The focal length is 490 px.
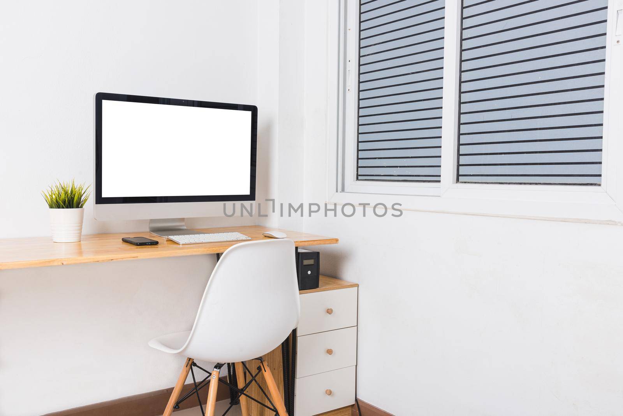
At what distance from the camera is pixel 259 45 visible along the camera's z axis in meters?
2.46

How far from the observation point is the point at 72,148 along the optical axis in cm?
197

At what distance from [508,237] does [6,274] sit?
179 cm

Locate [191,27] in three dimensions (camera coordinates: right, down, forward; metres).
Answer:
(-0.55, -0.83, 2.25)

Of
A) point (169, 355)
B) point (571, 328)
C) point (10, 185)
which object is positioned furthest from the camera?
point (169, 355)

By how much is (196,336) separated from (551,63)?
1393mm

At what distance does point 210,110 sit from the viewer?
1.98 meters

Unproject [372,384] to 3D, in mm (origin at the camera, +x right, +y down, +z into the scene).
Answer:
(259, 745, 2064)

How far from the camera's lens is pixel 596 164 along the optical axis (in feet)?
4.79

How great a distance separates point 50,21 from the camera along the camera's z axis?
1.89 metres

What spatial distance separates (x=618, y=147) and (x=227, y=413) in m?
1.88

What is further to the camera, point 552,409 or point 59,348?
point 59,348

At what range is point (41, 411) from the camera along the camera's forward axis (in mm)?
1908

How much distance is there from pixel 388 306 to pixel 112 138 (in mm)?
1246

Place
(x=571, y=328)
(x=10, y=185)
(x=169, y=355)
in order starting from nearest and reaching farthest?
(x=571, y=328)
(x=10, y=185)
(x=169, y=355)

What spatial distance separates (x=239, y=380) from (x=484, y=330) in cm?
99

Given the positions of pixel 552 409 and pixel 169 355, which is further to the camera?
pixel 169 355

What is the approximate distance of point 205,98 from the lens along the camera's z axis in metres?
2.31

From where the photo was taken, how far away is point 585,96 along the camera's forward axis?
1476 millimetres

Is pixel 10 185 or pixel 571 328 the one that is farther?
pixel 10 185

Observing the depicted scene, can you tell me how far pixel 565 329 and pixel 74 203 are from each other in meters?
1.67

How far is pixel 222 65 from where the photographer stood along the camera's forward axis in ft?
7.73

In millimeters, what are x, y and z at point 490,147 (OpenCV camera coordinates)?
(630, -212, 1727)
